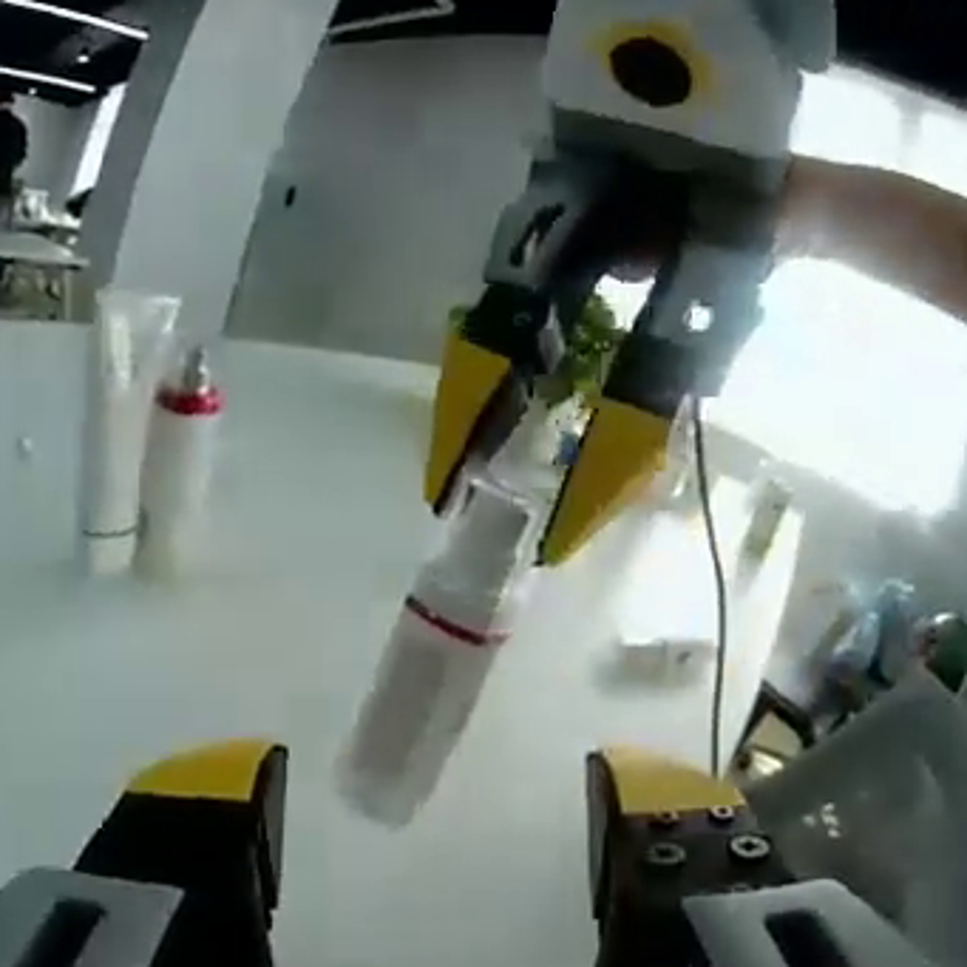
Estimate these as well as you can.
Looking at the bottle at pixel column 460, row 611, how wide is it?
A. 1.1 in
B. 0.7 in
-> A.
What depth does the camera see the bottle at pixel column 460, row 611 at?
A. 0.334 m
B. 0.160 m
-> B.
